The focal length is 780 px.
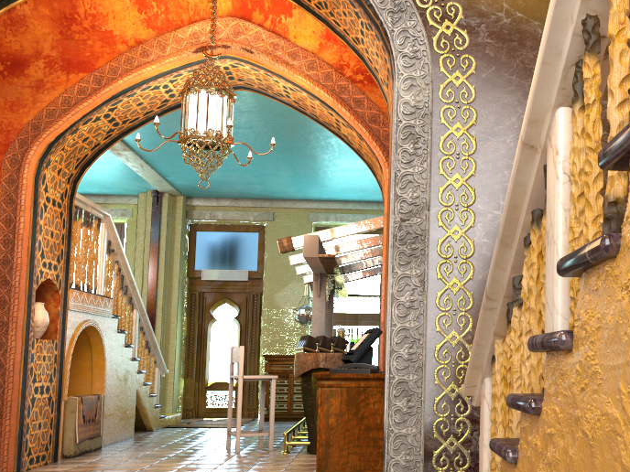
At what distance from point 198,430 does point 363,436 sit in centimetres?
880

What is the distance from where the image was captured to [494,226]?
16.5ft

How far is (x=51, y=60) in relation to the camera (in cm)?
883

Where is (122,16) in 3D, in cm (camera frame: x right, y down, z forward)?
(-195, -223, 870)

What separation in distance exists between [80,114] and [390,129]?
405cm

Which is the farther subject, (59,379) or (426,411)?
(59,379)

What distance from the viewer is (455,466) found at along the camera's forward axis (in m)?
4.78

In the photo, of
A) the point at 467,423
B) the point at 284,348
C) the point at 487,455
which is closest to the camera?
the point at 487,455

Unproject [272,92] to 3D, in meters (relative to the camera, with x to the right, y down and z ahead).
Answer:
(-0.49, -1.66, 9.55)

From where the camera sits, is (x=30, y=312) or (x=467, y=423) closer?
(x=467, y=423)

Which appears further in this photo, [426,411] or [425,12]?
[425,12]

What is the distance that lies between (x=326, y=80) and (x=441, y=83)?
351 cm

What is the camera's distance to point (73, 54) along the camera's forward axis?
883 cm

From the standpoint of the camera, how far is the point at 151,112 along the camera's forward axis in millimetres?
9646

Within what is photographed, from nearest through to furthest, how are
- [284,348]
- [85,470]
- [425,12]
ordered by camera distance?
[425,12]
[85,470]
[284,348]

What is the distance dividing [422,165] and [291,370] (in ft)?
35.3

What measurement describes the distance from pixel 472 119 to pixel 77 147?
17.9 ft

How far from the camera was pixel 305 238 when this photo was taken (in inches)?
363

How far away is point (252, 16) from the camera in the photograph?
858cm

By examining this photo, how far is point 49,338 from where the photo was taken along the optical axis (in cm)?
927

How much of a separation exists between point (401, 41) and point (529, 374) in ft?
9.60

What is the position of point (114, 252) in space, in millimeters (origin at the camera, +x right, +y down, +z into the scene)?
(-2702, 248, 11489)

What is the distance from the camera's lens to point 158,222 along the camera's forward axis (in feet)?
52.2
